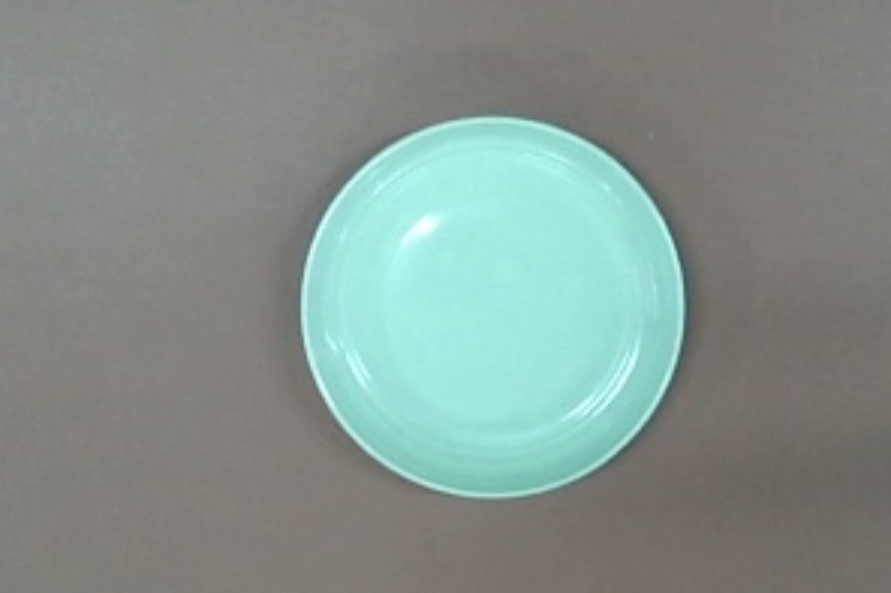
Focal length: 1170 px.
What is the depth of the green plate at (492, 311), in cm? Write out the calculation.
Real size ≈ 20.1 cm
Opposite edges: (299, 308), (684, 308)
Size in pixels = 684 - 299 = 385 px
Distance from the camera = focal length · real size / size in pixels = 1170 · 20.1 / 385 = 61.1 cm
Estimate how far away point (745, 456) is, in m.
0.652
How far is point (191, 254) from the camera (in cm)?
62.5
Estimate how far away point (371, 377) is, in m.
0.631
